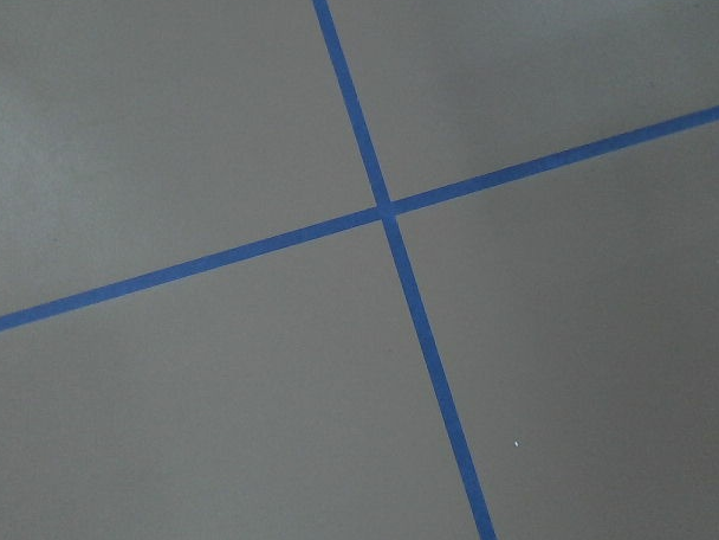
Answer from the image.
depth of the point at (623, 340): 35.9 centimetres
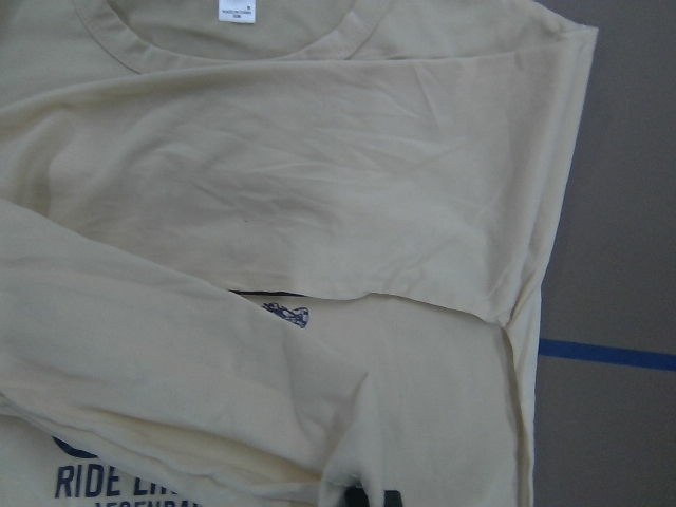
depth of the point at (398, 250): 28.9 centimetres
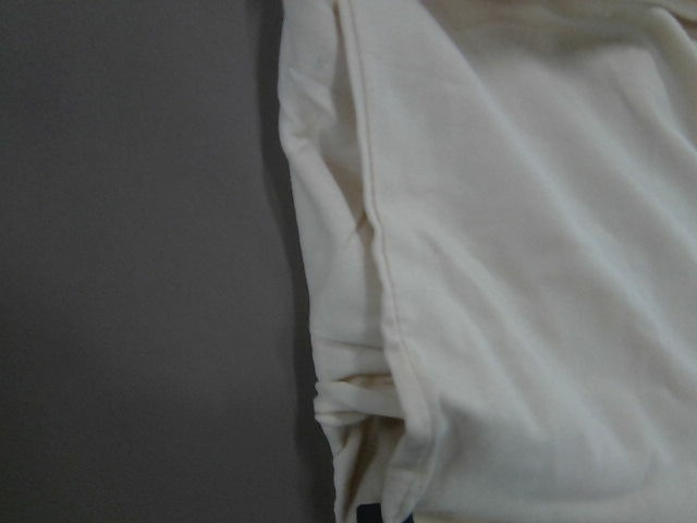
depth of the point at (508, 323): 17.4 centimetres
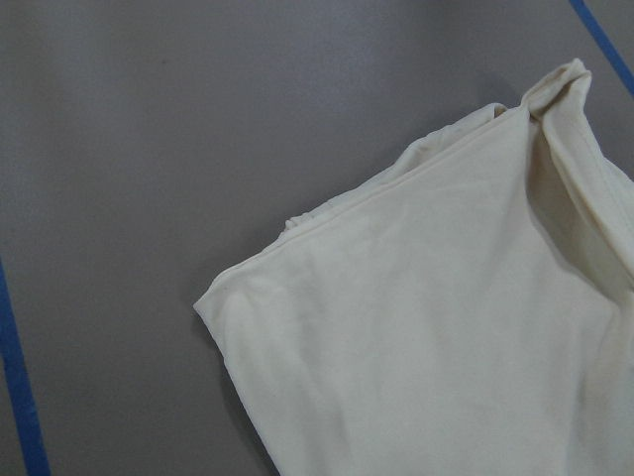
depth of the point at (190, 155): 26.5 centimetres
